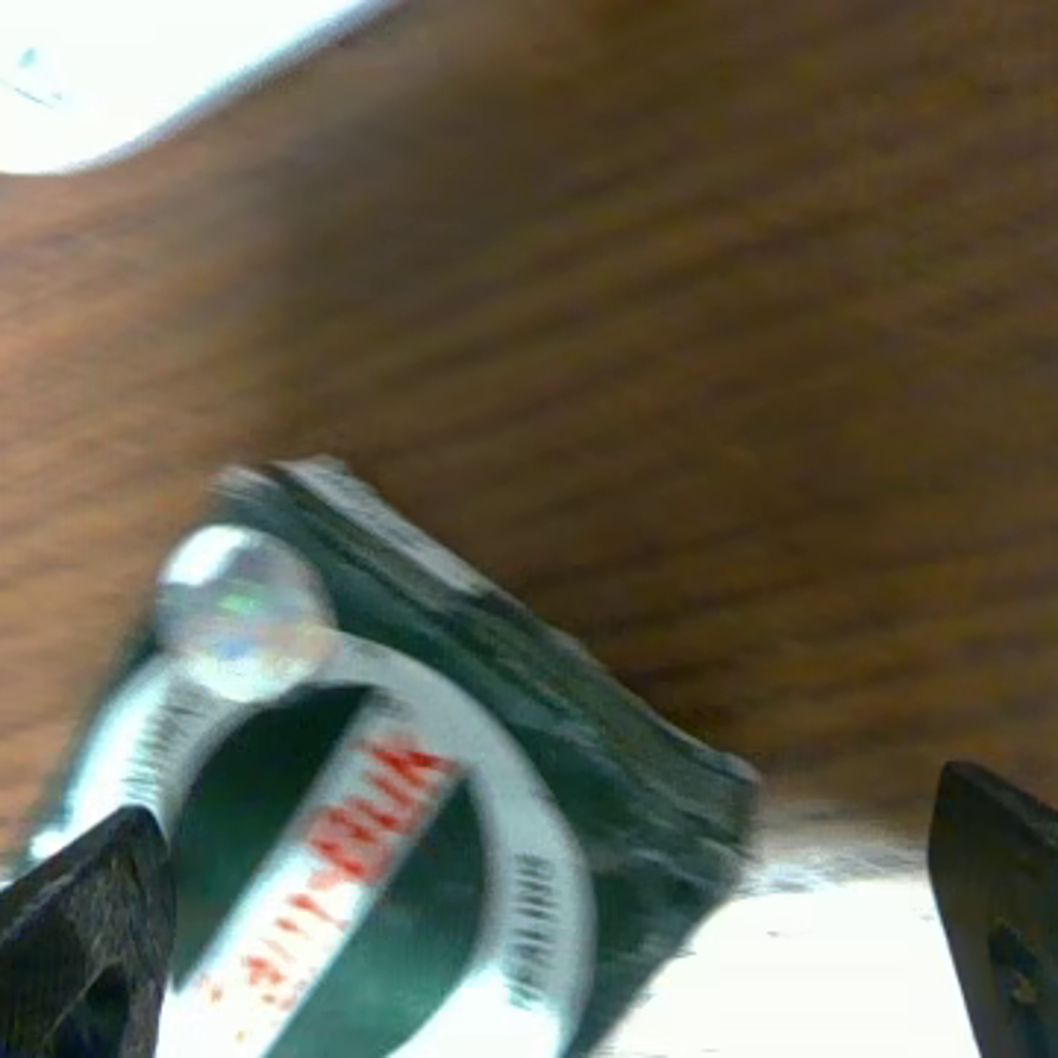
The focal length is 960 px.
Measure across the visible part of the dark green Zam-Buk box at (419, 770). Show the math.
Real size ≈ 5.6 cm
Endpoints: (210, 755), (752, 794)
Apparent size = √((752 - 210)² + (794 - 755)²) = 543 px
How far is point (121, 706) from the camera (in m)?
0.100
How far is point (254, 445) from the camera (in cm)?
12.0
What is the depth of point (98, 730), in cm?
10.1
